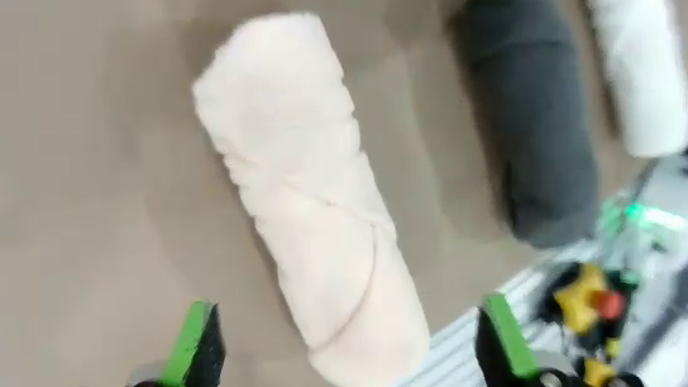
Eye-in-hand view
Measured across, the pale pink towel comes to 6.8 centimetres.
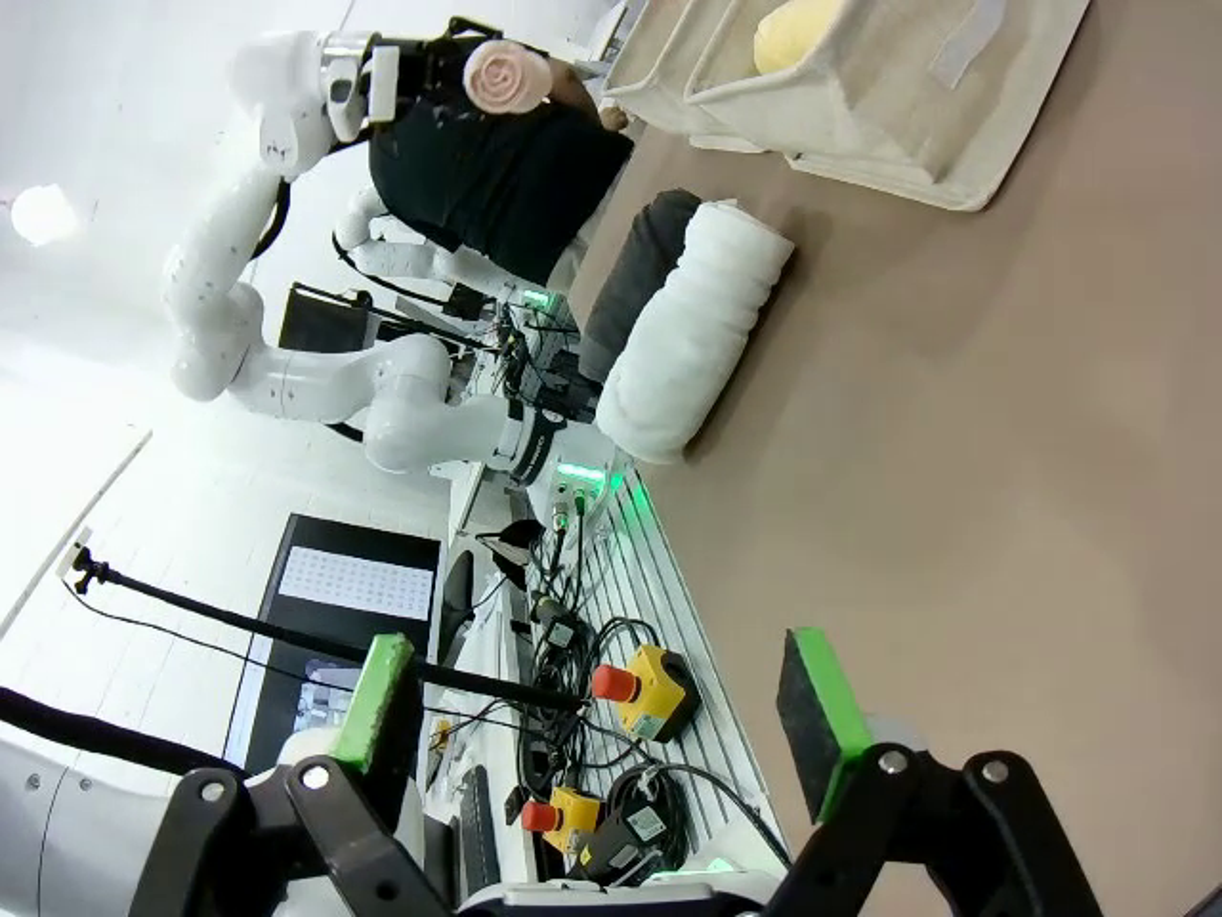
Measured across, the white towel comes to 8.6 centimetres.
